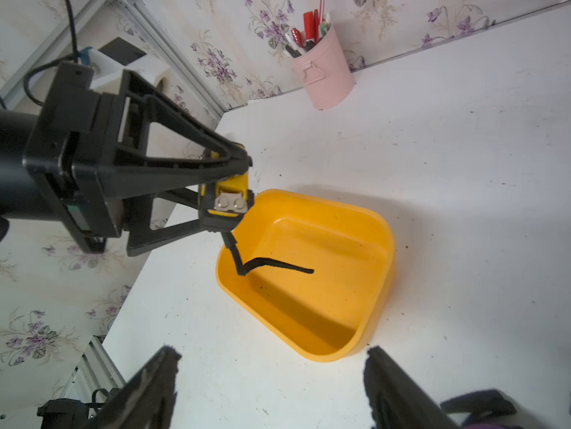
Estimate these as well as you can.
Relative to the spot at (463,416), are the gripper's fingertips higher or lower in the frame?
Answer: higher
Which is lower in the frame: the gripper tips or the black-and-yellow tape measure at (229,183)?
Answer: the gripper tips
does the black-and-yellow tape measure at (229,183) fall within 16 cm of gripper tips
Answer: yep
